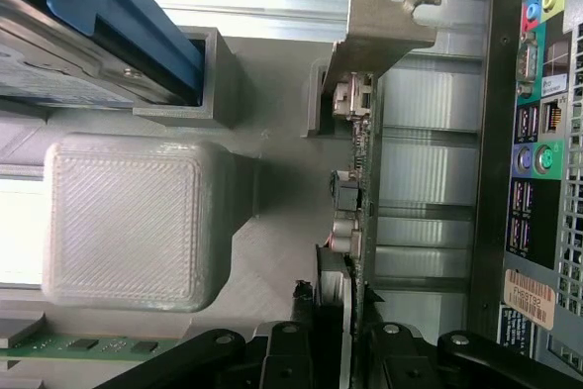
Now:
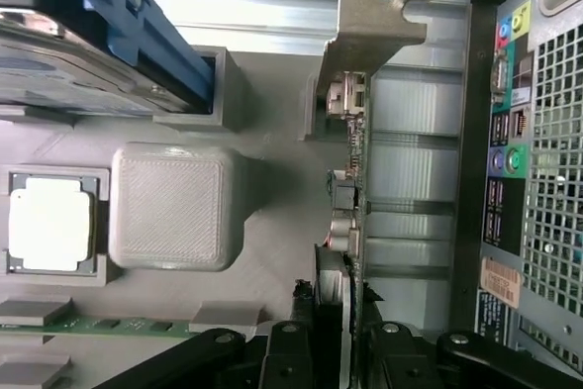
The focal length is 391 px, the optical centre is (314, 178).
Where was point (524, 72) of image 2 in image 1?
[557, 57]
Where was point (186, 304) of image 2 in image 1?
[174, 320]
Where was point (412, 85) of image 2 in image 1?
[426, 75]
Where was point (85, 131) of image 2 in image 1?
[60, 126]
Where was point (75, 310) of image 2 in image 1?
[48, 328]
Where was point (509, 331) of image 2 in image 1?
[535, 351]
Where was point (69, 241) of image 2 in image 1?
[39, 250]
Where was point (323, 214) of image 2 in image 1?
[326, 219]
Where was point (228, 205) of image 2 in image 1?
[206, 220]
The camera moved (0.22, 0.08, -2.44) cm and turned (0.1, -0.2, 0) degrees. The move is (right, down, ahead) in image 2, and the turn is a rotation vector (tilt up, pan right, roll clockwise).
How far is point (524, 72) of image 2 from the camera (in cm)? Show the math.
In image 1: (557, 57)
Lens distortion: small
Corrected for the turn = (557, 57) rotated by (-0.1, 0.2, 0) degrees = (559, 57)
Parallax in x = 559 - 524 = 35 px
Pixels from centre = 559 - 314 = 245 px
Depth = (focal length * move right - pixels from centre * move ahead) / parallax = (391 * 0.22 - 245 * (-2.44)) / 35 = (86.02 - (-597.8)) / 35 = 683.82 / 35 = 19.5 cm
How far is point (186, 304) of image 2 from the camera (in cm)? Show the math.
In image 1: (174, 320)
Lens distortion: small
Corrected for the turn = (174, 320) rotated by (-0.1, 0.2, 0) degrees = (175, 321)
Parallax in y = 321 - 304 = 17 px
Pixels from centre = 321 - 178 = 143 px
Depth = (focal length * move down - pixels from centre * move ahead) / parallax = (391 * 0.08 - 143 * (-2.44)) / 17 = (31.28 - (-348.92)) / 17 = 380.2 / 17 = 22.4 cm
